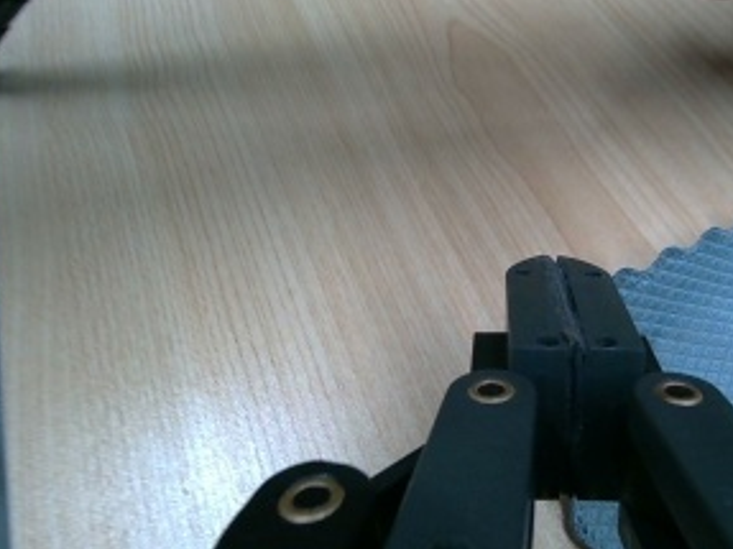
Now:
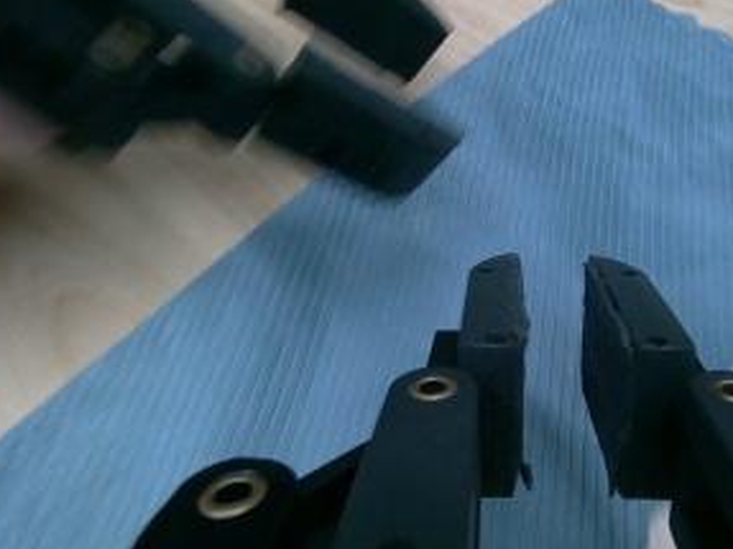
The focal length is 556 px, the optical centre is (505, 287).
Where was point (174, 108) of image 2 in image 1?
moved
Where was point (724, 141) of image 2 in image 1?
out of view
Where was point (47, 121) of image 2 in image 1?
moved
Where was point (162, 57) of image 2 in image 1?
moved
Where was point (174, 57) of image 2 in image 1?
moved
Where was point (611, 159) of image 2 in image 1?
out of view
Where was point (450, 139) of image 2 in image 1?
moved
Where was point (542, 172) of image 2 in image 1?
out of view
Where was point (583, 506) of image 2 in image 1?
out of view
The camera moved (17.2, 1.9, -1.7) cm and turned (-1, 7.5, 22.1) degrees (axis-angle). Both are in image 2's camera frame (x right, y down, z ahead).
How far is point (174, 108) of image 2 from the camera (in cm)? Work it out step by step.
In image 1: it moved, so can't triangulate
Depth by eye ≈ 9.3 cm
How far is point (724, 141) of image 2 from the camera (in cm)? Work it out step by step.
In image 1: out of view, so can't triangulate
Depth by eye ≈ 17.4 cm
